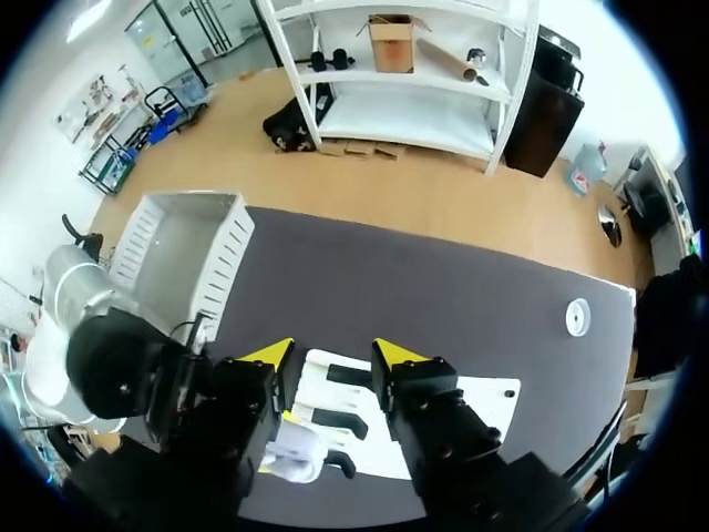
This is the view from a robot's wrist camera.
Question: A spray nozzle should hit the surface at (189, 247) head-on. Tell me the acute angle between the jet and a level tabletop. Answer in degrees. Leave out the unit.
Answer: 88

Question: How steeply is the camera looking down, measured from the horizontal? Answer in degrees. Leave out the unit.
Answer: 68

